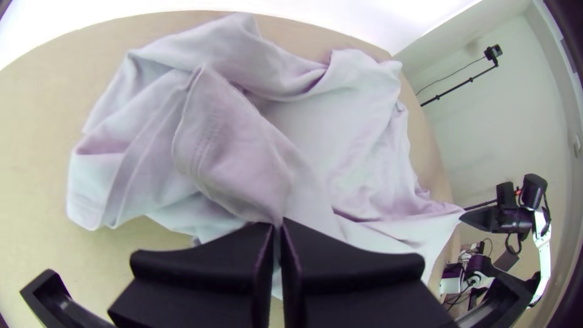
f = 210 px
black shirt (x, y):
not visible
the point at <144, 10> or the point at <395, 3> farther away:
the point at <395, 3>
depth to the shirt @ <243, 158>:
11 centimeters
